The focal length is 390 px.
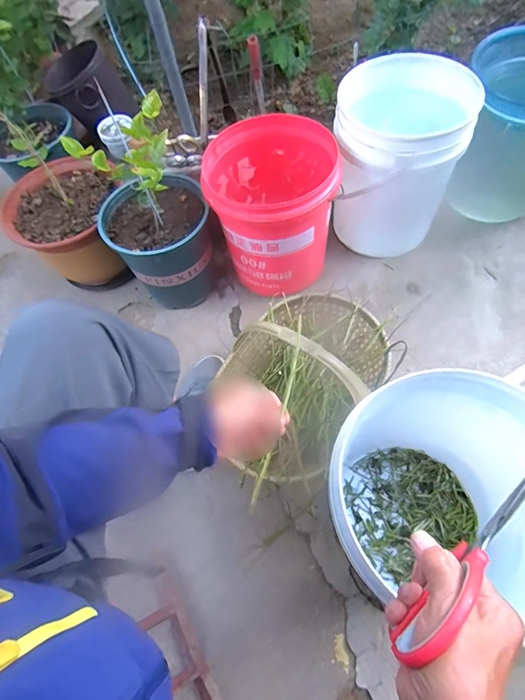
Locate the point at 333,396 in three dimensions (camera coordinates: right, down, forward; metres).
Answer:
(0.143, 0.094, 0.777)

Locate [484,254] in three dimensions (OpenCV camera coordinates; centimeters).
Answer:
(59.1, -25.5, 102.6)

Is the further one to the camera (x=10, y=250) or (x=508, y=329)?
(x=10, y=250)

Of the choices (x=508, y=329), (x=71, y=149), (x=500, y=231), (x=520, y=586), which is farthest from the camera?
(x=500, y=231)

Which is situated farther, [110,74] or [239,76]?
[239,76]

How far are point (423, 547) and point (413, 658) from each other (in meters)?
0.070

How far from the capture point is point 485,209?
3.507 ft

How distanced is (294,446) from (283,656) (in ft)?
1.189

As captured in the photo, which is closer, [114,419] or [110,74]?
[114,419]

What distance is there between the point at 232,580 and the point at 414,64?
1.174m

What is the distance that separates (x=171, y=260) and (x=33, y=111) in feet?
2.534

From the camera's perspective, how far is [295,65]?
4.371ft

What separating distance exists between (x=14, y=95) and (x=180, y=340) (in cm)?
83.9

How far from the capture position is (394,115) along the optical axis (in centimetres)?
93.2

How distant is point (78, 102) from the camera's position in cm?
107.4

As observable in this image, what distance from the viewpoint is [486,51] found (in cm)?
93.8

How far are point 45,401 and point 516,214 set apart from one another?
1211mm

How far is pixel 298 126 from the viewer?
2.908ft

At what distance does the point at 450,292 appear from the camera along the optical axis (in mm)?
990

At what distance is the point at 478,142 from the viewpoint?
0.955 metres

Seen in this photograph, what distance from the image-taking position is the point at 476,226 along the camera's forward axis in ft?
3.460

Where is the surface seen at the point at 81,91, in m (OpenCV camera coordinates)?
(-0.498, -0.710, 1.061)

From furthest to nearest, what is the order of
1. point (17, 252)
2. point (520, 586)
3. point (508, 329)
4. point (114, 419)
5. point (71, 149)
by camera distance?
point (17, 252)
point (508, 329)
point (71, 149)
point (520, 586)
point (114, 419)
